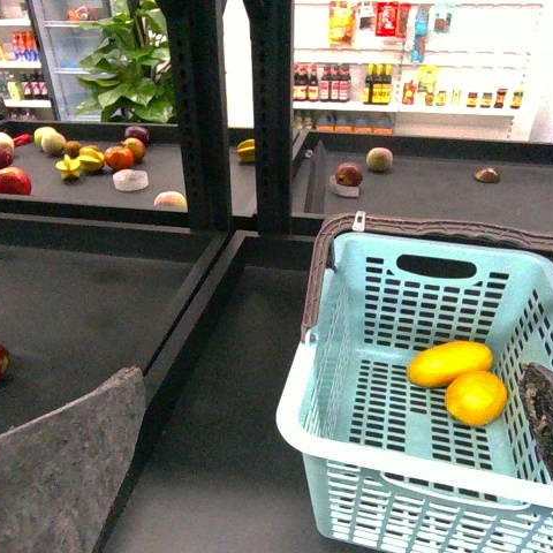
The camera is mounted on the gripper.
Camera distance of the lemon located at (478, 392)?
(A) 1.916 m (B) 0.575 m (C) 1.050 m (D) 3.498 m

(B)

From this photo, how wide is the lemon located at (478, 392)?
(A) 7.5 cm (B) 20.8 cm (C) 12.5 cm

(A)

